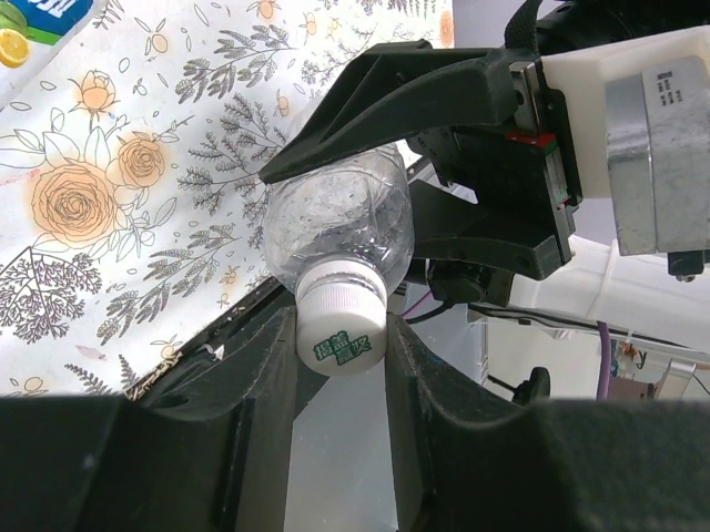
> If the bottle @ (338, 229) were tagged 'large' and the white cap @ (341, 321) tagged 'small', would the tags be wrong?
no
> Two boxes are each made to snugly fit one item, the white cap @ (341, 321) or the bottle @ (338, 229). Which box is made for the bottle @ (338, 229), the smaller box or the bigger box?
the bigger box
